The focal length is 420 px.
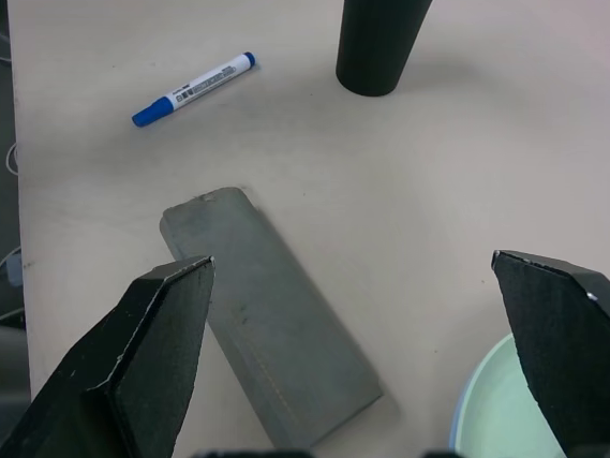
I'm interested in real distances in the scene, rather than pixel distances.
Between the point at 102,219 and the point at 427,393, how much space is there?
230 millimetres

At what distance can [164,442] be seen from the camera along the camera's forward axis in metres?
0.07

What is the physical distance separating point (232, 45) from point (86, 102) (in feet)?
0.48

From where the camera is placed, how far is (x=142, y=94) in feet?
1.16

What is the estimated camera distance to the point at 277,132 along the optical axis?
13.43 inches

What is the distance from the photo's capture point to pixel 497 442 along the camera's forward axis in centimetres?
20.9

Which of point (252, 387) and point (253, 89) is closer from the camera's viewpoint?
point (252, 387)

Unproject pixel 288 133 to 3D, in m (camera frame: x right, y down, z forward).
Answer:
(-0.013, -0.077, 0.341)

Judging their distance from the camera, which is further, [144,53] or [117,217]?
[144,53]

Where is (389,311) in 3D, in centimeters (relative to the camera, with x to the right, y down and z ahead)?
(5.2, 5.0, 25.9)

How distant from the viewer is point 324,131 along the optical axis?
13.62 inches

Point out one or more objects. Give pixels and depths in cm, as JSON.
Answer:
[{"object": "plate", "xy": [504, 428], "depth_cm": 21.3}, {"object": "blue-capped marker", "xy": [193, 88], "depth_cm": 35.2}, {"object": "case", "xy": [267, 330], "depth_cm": 22.3}]

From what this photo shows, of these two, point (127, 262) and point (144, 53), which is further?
point (144, 53)

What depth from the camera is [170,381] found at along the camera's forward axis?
0.08 m

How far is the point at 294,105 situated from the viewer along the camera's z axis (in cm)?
36.2

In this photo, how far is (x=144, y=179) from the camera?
0.30 m

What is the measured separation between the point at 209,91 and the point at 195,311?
1.011 ft

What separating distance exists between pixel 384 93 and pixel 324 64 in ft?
0.22
